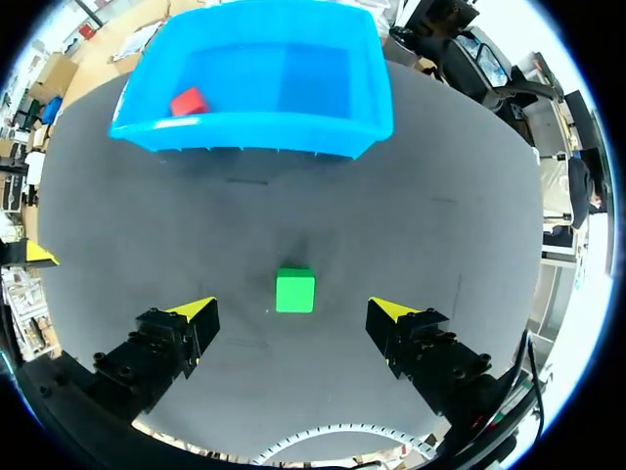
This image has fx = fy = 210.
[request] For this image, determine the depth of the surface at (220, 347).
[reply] 17.7 centimeters
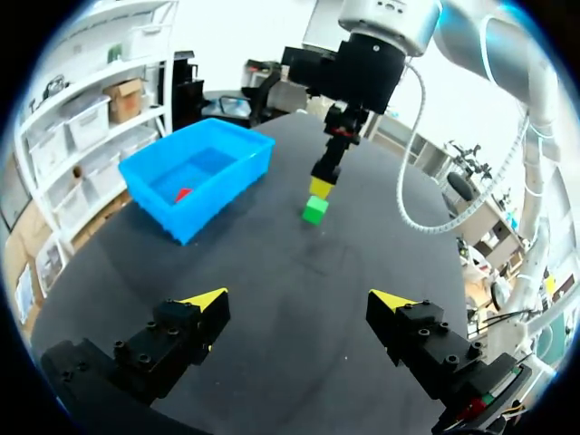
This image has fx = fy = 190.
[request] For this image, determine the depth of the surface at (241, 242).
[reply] 24.8 centimeters
